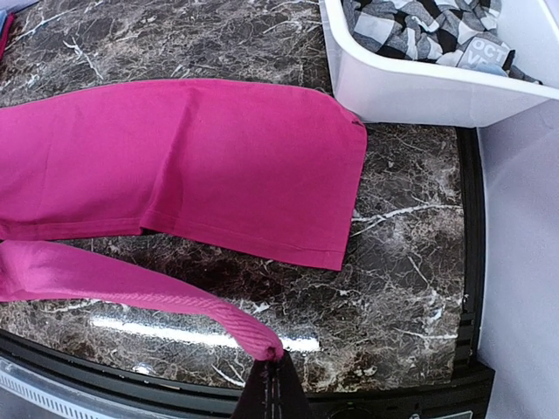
**Question:** depth from camera for point (518, 143)
Report lengths in meters.
**Answer:** 0.30 m

**Question:** How far is point (332, 62) to point (16, 171)? Report lengths in meters.
**Answer:** 0.52 m

**Question:** What distance separates point (293, 320) from the camera? Report lengths in meters.
**Answer:** 0.33 m

**Question:** I want to know how far point (273, 89) is from the camera. Report lengths in meters.
**Answer:** 0.35 m

**Question:** Range to point (302, 351)? Report lengths in meters.
**Answer:** 0.32 m

**Question:** How far off is point (16, 171) from whoever took this picture? Report lengths in meters.
**Answer:** 0.37 m

